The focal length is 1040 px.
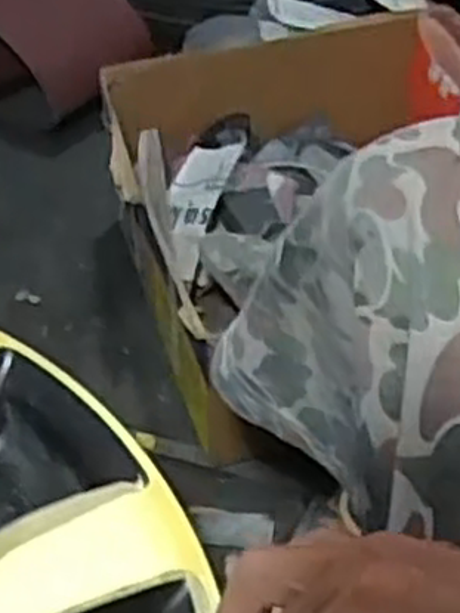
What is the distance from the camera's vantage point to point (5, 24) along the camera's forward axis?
1.19 meters

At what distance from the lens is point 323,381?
542mm

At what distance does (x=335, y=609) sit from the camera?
12.04 inches

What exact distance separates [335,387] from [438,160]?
14.6 cm

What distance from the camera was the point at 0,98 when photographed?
3.973 ft

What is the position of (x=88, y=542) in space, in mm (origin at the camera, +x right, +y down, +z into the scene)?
(-55, 92, 401)

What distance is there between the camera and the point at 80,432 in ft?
1.50

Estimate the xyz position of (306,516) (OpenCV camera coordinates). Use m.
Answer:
(0.062, 0.170, 0.838)

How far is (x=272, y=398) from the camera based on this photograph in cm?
57.6

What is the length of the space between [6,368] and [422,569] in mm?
247

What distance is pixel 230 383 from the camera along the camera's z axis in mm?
596

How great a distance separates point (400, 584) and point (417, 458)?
93mm

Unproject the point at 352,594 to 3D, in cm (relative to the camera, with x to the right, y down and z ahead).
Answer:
(3.6, 8.4, 30.2)

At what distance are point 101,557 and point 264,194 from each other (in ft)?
2.07

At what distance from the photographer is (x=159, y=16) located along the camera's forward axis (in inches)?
49.92

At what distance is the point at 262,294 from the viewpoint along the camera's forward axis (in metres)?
0.55
